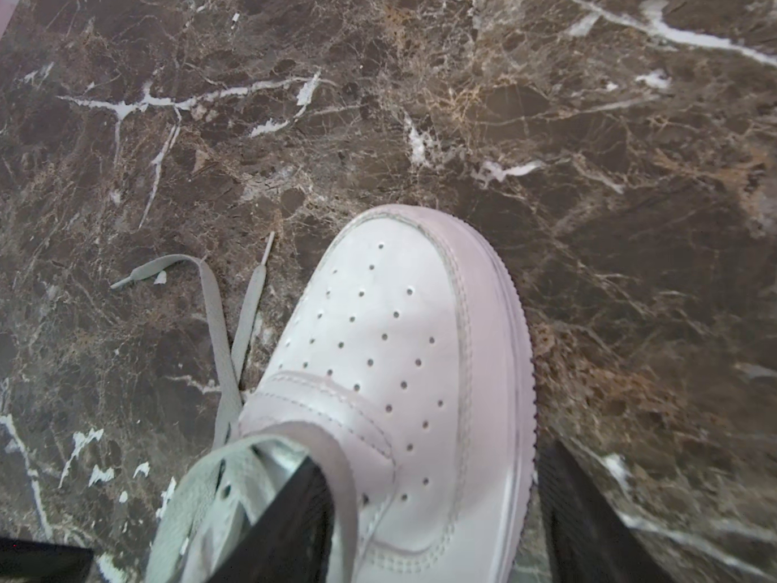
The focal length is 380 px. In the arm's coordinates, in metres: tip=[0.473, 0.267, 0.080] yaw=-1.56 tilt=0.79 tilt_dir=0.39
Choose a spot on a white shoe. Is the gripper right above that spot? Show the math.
White shoe: at (395, 389)
Spot straight below the gripper: (454, 446)
Gap right in the picture ≈ -0.014 m
Gap up in the picture ≈ 0.015 m
Picture right, in the arm's axes = (cos(yaw), sin(yaw)) = (cos(-1.56), sin(-1.56)) = (0.011, -1.000)
Picture up, in the arm's axes = (-sin(yaw), cos(yaw)) = (1.000, 0.011)
Move = gap right · picture right + gap up · picture up = -0.014 · (0.011, -1.000) + 0.015 · (1.000, 0.011) = (0.015, 0.014) m
New position = tip + move = (0.473, 0.267) + (0.015, 0.014) = (0.488, 0.281) m
Length of the move = √(0.015² + 0.014²) = 0.021 m
Lined up (within 0.02 m)? 0.021 ≥ 0.02, so no
